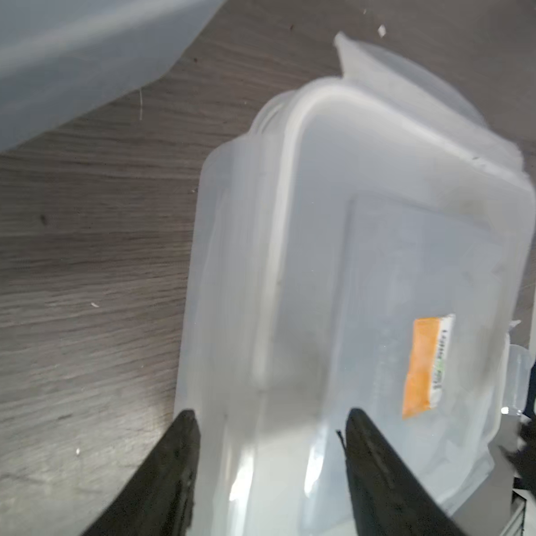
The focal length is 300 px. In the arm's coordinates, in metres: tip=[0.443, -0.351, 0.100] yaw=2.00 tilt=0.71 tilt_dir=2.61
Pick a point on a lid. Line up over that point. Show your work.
Lid: pixel (370, 202)
Going straight down, the gripper lands at: (185, 351)
Offset right in the image ~ 0.051 m
Offset up in the image ~ 0.068 m
Image right, in the arm's axes = (cos(yaw), sin(yaw)) = (cos(2.00), sin(2.00)) = (-0.416, 0.909)
Image up, in the arm's axes = (-sin(yaw), cos(yaw)) = (-0.909, -0.416)
Move = offset right * image right + offset up * image up = 0.051 * (-0.416, 0.909) + 0.068 * (-0.909, -0.416) = (-0.083, 0.018) m
Target = tip + move = (0.443, -0.351) + (-0.083, 0.018) = (0.360, -0.333) m
Length of the move = sqrt((-0.083)**2 + 0.018**2) = 0.085 m
Lined up to begin with (within 0.02 m)? 0.085 >= 0.02, so no
